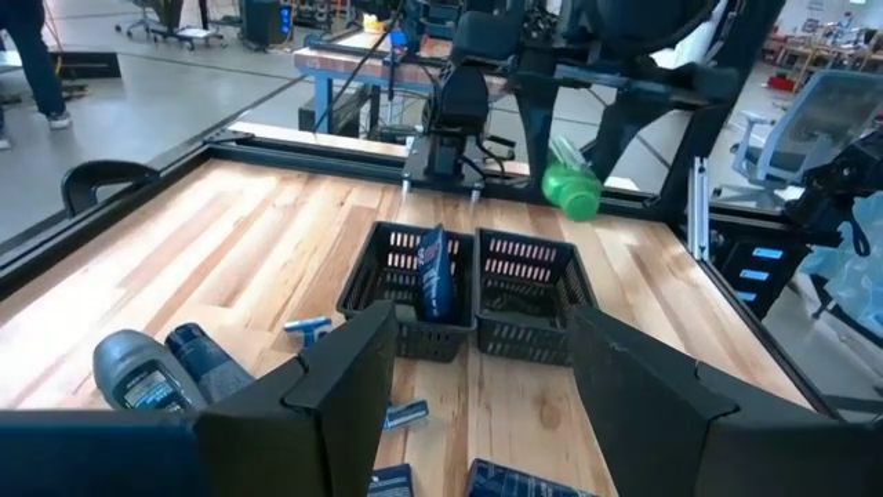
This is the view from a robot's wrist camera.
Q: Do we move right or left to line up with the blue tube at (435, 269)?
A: left
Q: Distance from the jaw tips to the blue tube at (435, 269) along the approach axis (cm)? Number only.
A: 30.2
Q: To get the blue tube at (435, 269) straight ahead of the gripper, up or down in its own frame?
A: down
